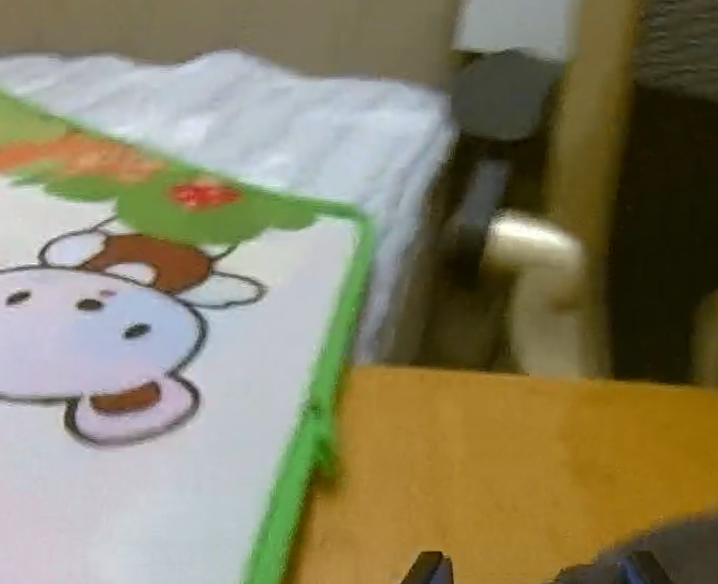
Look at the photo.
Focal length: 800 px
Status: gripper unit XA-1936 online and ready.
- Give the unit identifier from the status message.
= XA-1936
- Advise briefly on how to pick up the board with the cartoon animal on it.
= Grip it by its green edge
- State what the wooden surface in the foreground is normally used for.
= Putting things on
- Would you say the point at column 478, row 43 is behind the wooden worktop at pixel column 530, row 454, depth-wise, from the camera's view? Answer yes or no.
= yes
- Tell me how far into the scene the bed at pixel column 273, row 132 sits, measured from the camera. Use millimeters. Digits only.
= 869
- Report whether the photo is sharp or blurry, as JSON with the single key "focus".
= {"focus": "blurry"}
